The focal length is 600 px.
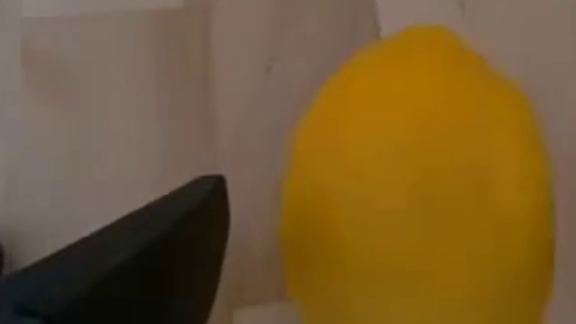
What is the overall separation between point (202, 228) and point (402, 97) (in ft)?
0.135

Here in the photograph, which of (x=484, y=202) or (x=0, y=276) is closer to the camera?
(x=484, y=202)

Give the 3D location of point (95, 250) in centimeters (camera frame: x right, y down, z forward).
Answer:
(-2.3, 1.1, 8.0)

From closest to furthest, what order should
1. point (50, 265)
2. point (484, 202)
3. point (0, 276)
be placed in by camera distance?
point (50, 265), point (484, 202), point (0, 276)

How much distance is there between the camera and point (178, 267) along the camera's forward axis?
0.090 m

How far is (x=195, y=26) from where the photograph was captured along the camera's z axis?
0.533 ft

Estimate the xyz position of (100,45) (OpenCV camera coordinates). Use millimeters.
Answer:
(-47, -30, 161)

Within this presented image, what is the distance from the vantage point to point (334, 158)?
11.0 cm

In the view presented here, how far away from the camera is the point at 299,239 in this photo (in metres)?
0.115

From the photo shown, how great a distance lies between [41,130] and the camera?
0.156 m

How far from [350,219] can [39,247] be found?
0.268 ft

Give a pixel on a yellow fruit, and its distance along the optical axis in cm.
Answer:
(419,215), 10.1 cm

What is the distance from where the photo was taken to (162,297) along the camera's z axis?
0.282ft

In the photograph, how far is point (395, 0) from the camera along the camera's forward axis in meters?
0.165

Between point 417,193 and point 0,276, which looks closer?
point 417,193

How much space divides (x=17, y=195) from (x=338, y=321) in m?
0.086

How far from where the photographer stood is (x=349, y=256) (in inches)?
4.16

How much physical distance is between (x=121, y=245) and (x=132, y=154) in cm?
7.6
